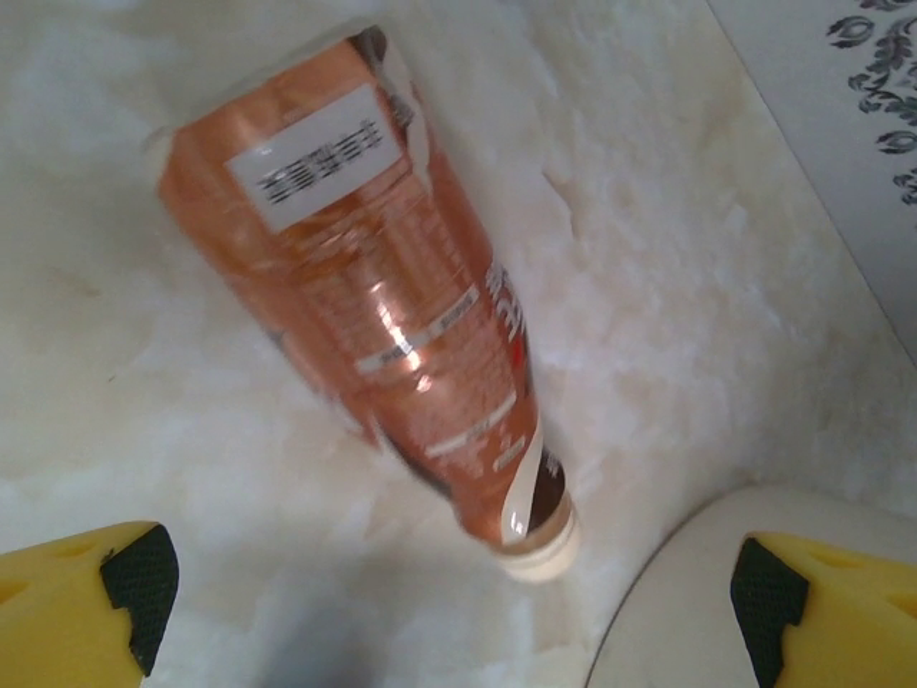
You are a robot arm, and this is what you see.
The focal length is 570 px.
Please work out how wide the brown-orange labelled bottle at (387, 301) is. The real-world width of the brown-orange labelled bottle at (387, 301) is close to 2.0 in.
